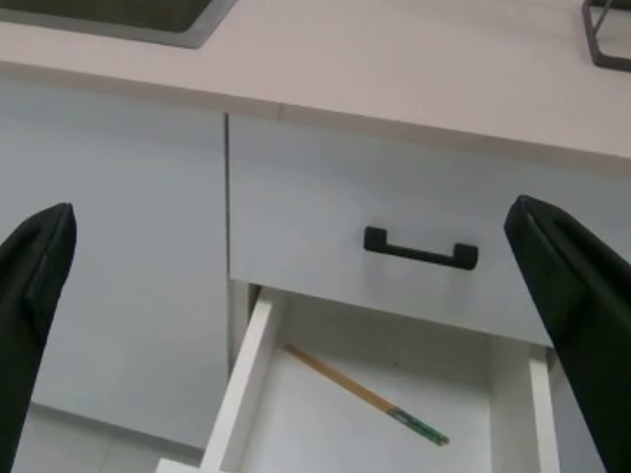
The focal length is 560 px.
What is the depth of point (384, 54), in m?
0.521
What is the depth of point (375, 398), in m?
0.724
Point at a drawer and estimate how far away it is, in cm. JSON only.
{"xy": [312, 458], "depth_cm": 67.6}
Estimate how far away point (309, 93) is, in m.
0.462
